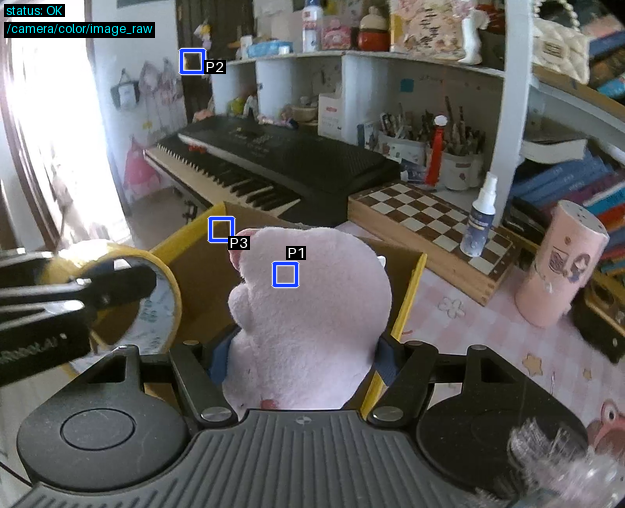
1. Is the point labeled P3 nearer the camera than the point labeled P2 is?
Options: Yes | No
Yes
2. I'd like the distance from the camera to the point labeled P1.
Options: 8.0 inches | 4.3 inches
4.3 inches
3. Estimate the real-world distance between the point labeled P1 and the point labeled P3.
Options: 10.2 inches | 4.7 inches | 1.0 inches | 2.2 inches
10.2 inches
